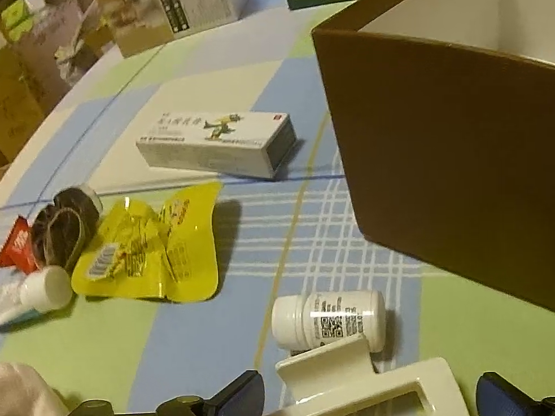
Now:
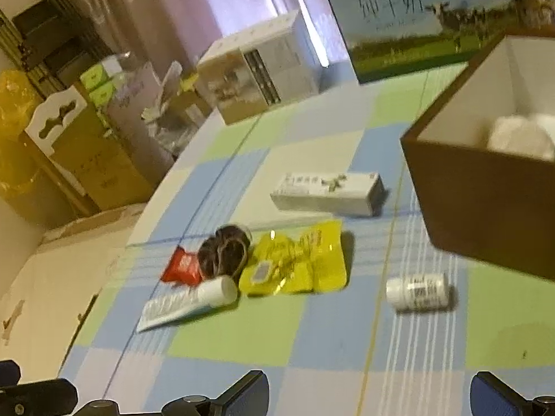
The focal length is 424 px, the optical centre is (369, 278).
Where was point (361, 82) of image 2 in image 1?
[292, 7]
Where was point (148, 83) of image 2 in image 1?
[70, 19]
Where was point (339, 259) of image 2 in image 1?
[207, 248]
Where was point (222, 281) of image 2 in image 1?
[47, 275]
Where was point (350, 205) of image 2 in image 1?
[241, 159]
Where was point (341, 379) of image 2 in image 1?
out of view
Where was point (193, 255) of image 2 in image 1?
[29, 231]
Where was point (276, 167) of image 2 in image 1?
[161, 107]
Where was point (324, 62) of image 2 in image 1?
out of view
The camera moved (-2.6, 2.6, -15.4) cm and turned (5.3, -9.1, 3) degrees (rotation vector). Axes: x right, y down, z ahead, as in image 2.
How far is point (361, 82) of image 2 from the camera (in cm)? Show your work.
In image 1: (292, 7)
Lens distortion: too large to triangulate
Estimated depth ≈ 64.2 cm
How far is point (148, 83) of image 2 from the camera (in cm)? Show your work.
In image 1: (70, 19)
Lens distortion: too large to triangulate
Estimated depth ≈ 122.8 cm
